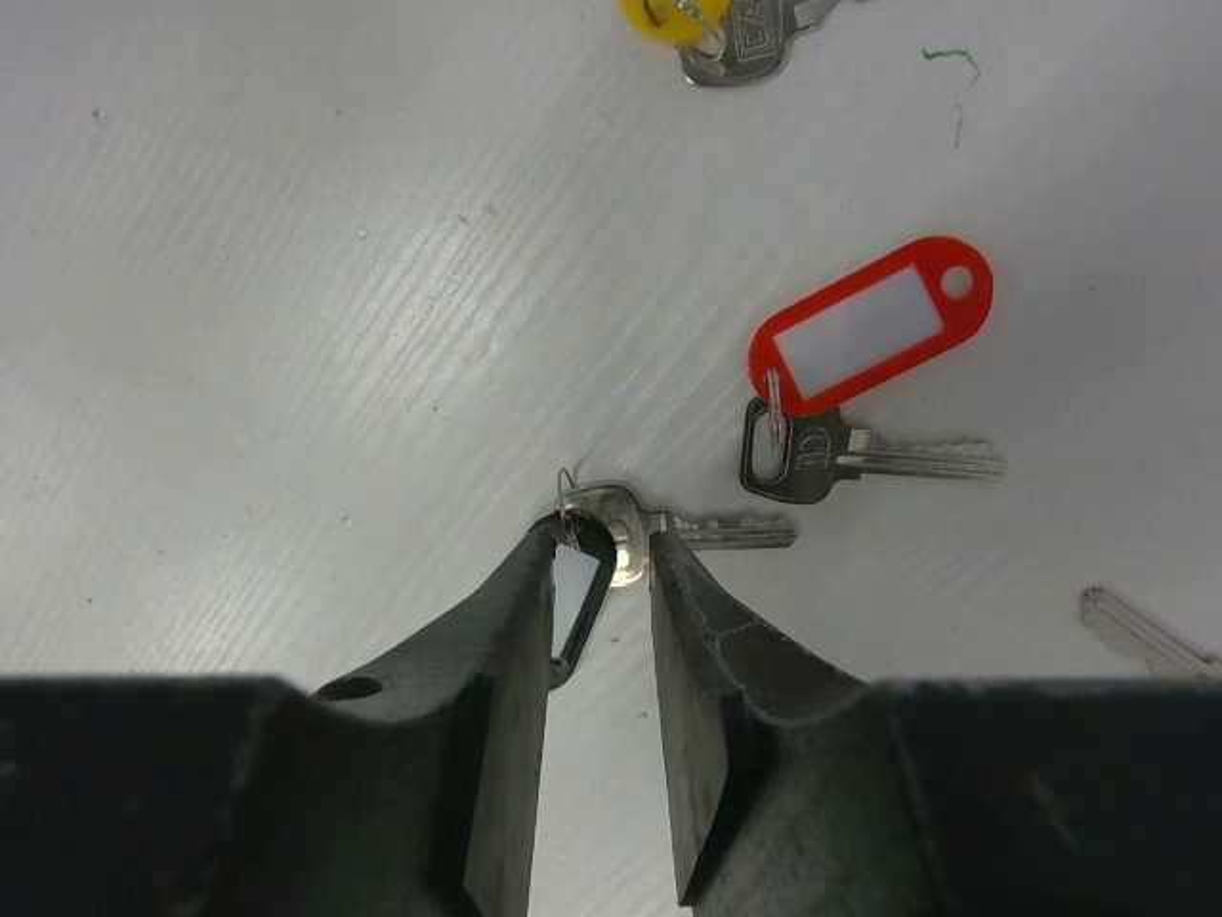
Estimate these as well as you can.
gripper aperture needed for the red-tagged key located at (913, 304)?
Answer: ~21 mm.
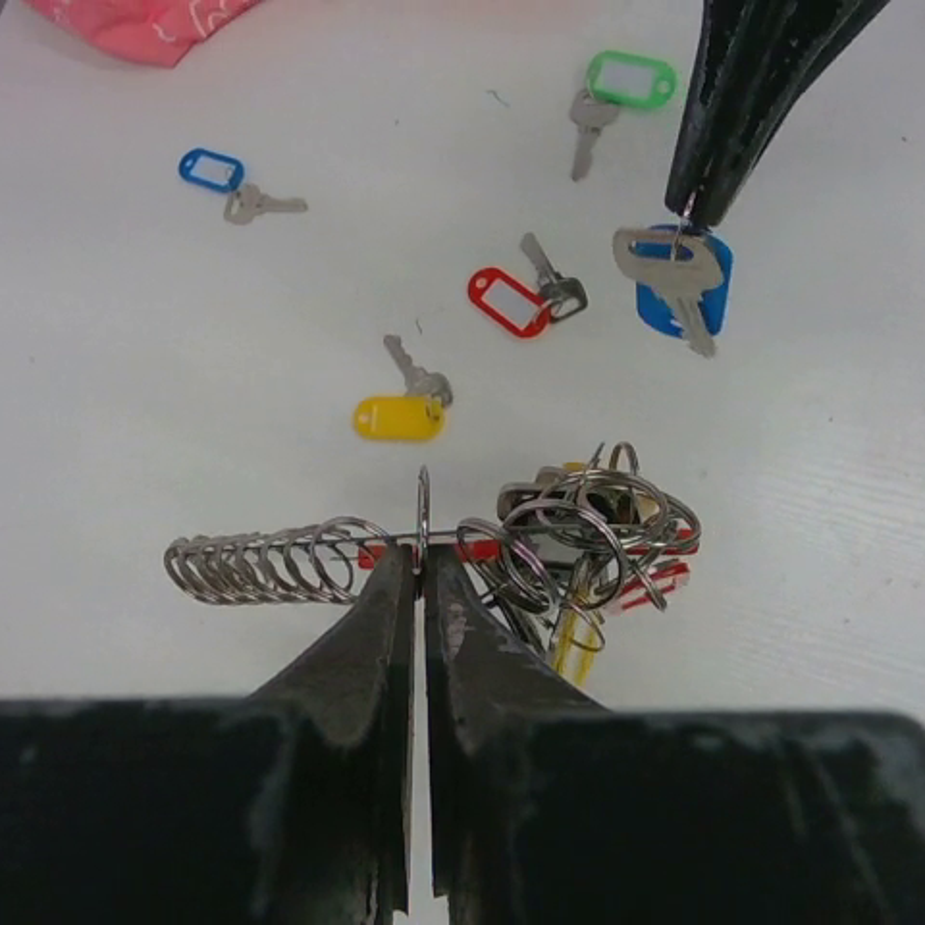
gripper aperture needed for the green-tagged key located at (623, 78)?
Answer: ~24 mm.
